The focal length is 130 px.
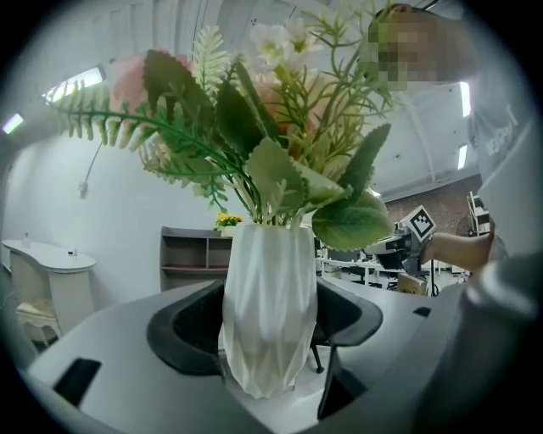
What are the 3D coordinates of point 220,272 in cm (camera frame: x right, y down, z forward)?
(-38.6, 42.6, 88.8)

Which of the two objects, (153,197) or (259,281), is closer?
(259,281)

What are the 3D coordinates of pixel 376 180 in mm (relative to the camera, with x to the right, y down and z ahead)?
(3120, -1084, 3103)

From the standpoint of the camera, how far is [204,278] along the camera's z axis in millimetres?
833

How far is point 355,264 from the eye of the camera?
2.069m

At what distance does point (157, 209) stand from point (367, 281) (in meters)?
3.083

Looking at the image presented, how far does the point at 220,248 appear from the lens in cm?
92.1

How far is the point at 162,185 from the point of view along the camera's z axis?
0.815m

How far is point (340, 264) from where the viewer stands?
2471 millimetres

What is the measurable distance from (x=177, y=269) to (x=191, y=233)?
27.5 centimetres

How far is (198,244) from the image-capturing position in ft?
2.818

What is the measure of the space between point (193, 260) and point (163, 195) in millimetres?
552

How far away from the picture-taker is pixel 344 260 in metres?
2.435

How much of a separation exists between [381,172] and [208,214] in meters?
4.047

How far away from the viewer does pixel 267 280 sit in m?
0.077

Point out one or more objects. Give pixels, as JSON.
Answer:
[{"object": "white faceted vase", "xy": [269, 315]}]

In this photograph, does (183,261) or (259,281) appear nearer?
(259,281)
